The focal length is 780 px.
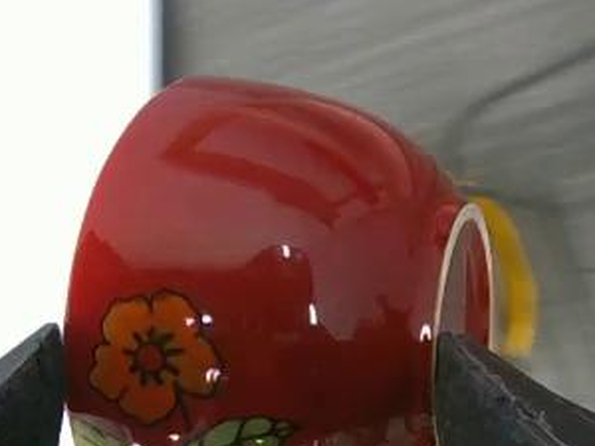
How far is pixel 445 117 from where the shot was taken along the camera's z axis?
1.321 ft

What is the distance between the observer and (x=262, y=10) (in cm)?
46.1

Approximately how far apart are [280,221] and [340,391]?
0.03m

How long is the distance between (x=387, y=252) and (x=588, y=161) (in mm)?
265

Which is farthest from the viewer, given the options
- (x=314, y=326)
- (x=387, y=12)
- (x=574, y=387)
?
(x=387, y=12)

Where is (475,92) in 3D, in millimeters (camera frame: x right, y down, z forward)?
(89, -65, 396)

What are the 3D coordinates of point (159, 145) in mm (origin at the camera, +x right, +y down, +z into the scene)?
(-25, -14, 139)

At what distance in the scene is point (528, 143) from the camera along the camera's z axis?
0.38 meters

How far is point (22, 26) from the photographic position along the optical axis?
0.46m

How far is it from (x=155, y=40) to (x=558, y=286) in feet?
0.90

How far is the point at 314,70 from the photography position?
441mm

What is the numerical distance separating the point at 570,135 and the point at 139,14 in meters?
0.26

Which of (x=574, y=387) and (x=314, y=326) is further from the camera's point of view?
(x=574, y=387)

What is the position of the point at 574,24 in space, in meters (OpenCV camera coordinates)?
(0.132, -0.094, 0.376)

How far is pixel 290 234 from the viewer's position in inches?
5.07

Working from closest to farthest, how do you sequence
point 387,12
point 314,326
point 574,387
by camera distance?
point 314,326, point 574,387, point 387,12

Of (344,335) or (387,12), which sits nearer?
(344,335)

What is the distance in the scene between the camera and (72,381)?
5.23 inches

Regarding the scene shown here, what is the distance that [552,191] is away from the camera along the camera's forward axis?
1.230 ft

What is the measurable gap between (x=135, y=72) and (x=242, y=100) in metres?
0.34

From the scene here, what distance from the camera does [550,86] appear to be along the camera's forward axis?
1.243ft

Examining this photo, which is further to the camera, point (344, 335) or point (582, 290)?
point (582, 290)

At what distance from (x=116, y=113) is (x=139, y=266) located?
1.135 ft
